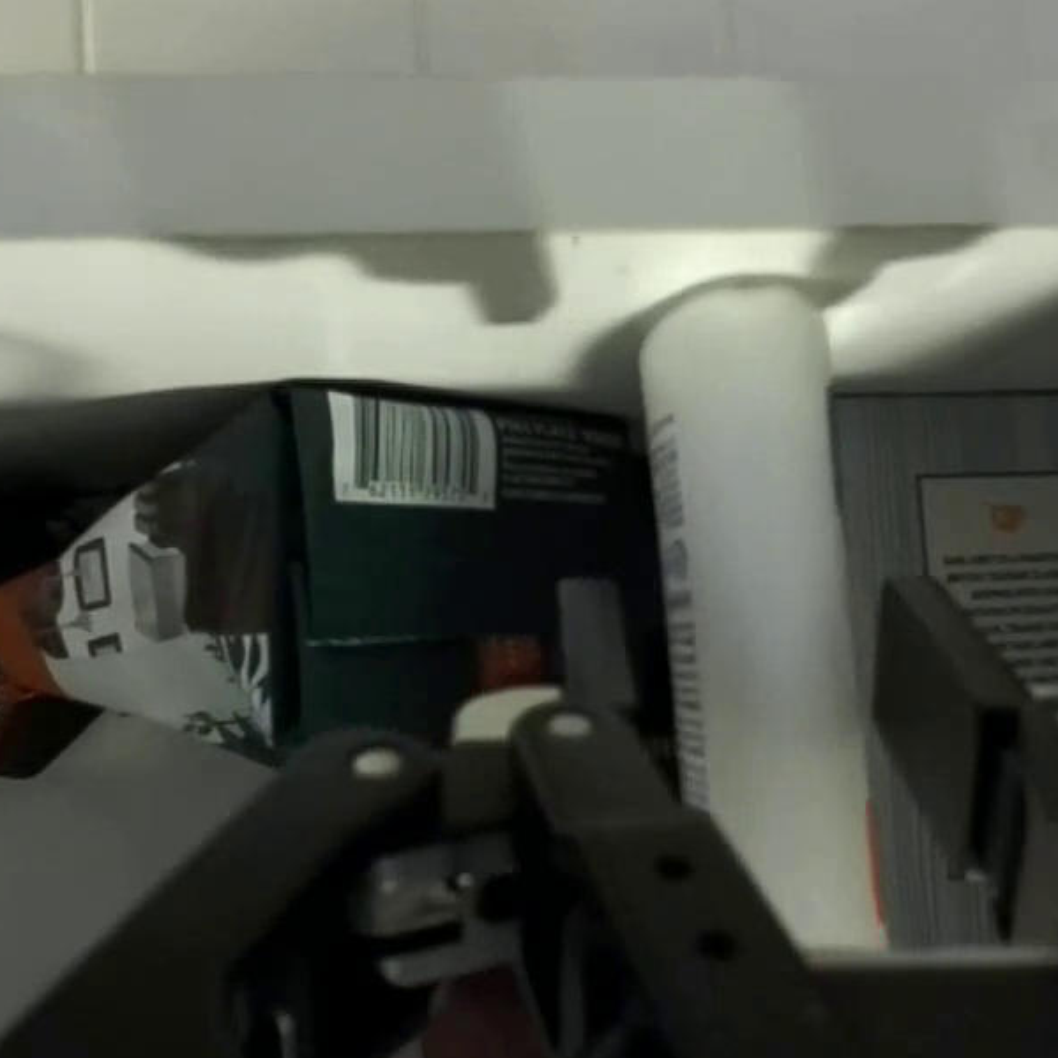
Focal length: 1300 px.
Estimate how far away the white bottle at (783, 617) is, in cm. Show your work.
Real size ≈ 2.8 cm
Edges: (668, 630), (849, 611)
Size in pixels = sqrt((849 - 668)^2 + (630 - 611)^2) = 182 px
Depth = focal length * real size / size in pixels = 1300 * 2.8 / 182 = 20.0 cm
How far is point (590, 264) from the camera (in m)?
0.160
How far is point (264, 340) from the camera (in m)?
0.190
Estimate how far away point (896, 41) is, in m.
0.474
